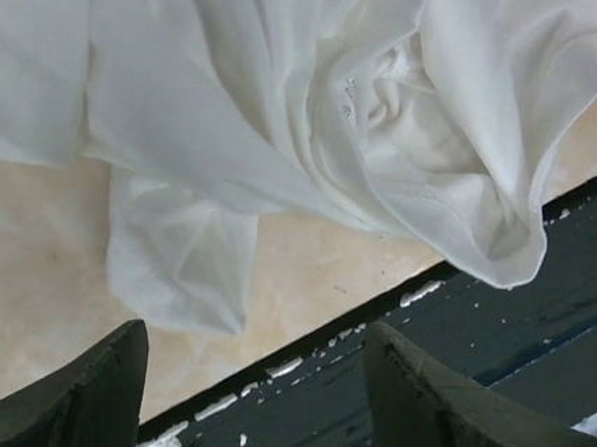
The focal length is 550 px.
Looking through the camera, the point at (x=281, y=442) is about 9 inches away.
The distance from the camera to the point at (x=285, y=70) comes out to 6 inches.
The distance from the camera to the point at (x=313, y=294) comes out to 9 inches.
